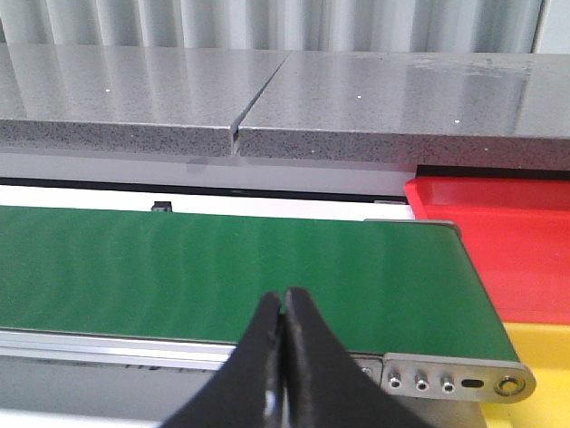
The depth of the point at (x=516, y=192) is 0.536 m.
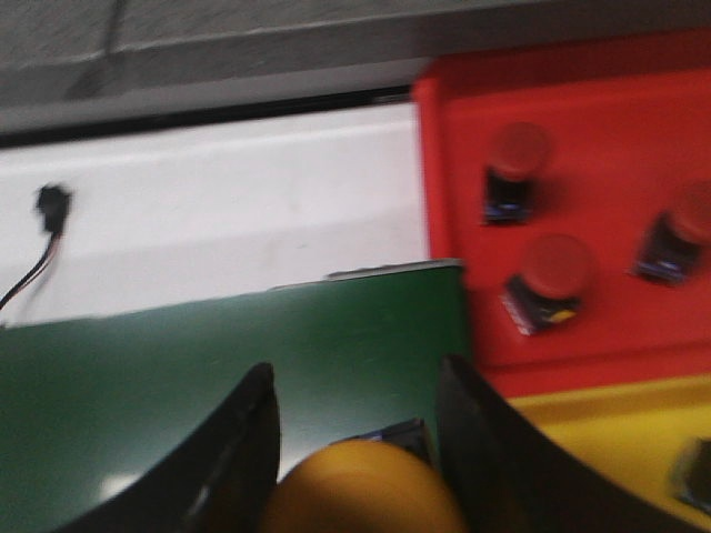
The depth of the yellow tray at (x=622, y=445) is 0.326 m.
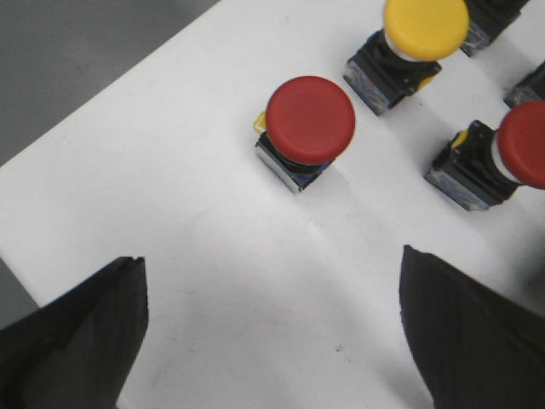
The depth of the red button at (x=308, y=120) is 0.174 m.
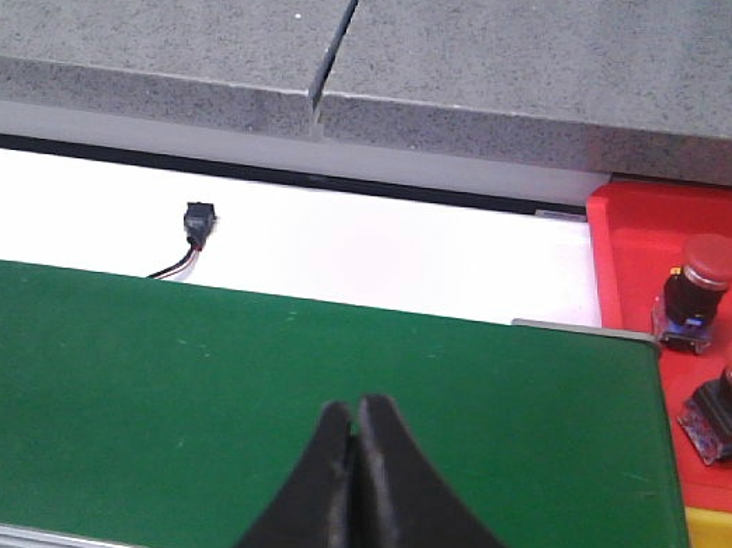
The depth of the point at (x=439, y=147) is 0.505 m.
